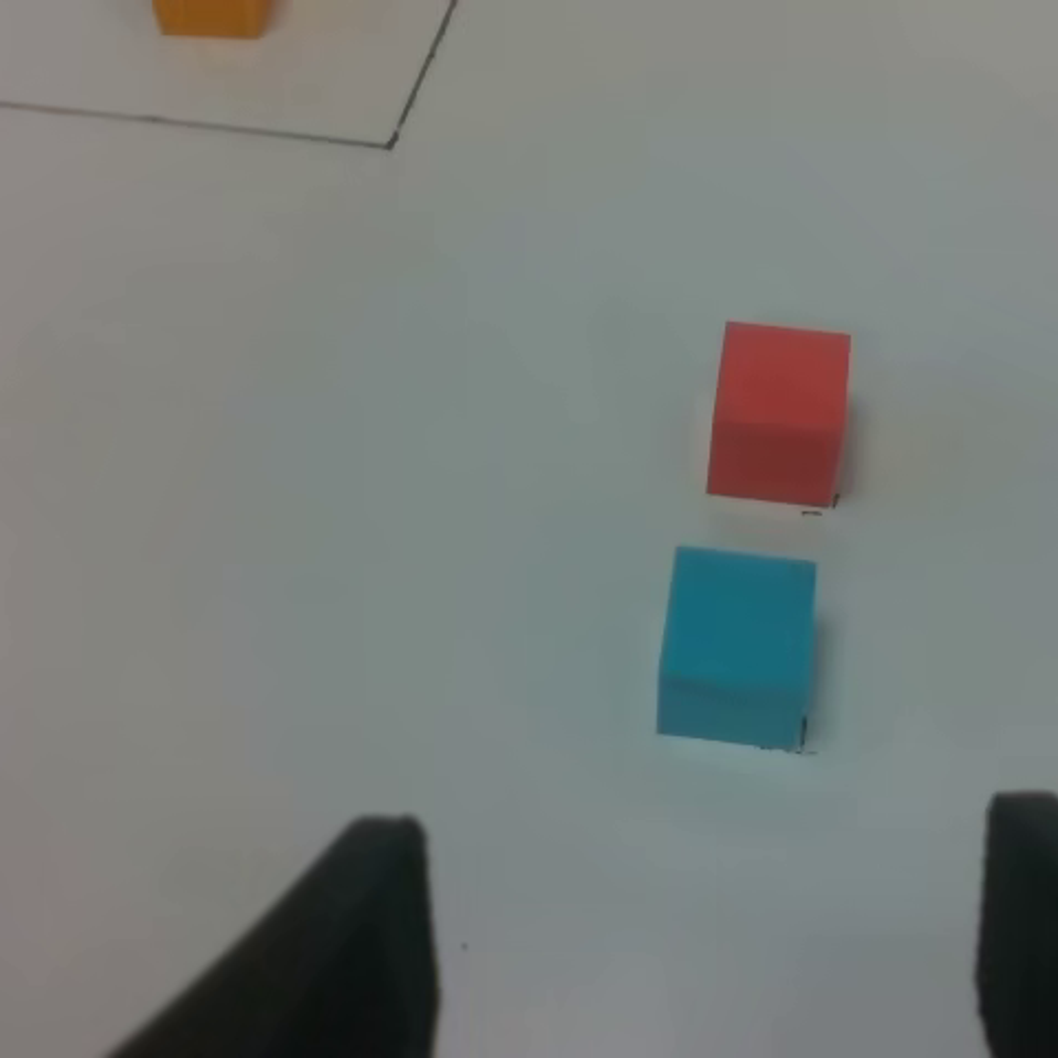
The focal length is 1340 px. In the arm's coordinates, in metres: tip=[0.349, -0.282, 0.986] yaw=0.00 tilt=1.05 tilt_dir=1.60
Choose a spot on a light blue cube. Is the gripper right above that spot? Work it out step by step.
Light blue cube: pixel (735, 640)
Going straight down, the gripper lands: below the picture
Gap right in the picture ≈ 0.021 m
Gap up in the picture ≈ 0.151 m
Picture right, in the arm's axes = (cos(yaw), sin(yaw)) = (cos(0.00), sin(0.00)) = (1.000, 0.000)
Picture up, in the arm's axes = (-sin(yaw), cos(yaw)) = (0.000, 1.000)
Move = gap right * picture right + gap up * picture up = 0.021 * (1.000, 0.000) + 0.151 * (0.000, 1.000) = (0.021, 0.151) m
Goal = tip + move = (0.349, -0.282) + (0.021, 0.151) = (0.370, -0.131) m
Distance to move = sqrt(0.021^2 + 0.151^2) = 0.152 m
Lined up (within 0.02 m)? 0.152 >= 0.02, so no
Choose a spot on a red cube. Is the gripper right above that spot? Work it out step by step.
Red cube: pixel (779, 406)
Going straight down, the gripper lands: below the picture
Gap right in the picture ≈ 0.038 m
Gap up in the picture ≈ 0.231 m
Picture right, in the arm's axes = (cos(yaw), sin(yaw)) = (cos(0.00), sin(0.00)) = (1.000, 0.000)
Picture up, in the arm's axes = (-sin(yaw), cos(yaw)) = (0.000, 1.000)
Move = gap right * picture right + gap up * picture up = 0.038 * (1.000, 0.000) + 0.231 * (0.000, 1.000) = (0.038, 0.231) m
Goal = tip + move = (0.349, -0.282) + (0.038, 0.231) = (0.387, -0.051) m
Distance to move = sqrt(0.038^2 + 0.231^2) = 0.234 m
Lined up (within 0.02 m)? 0.234 >= 0.02, so no
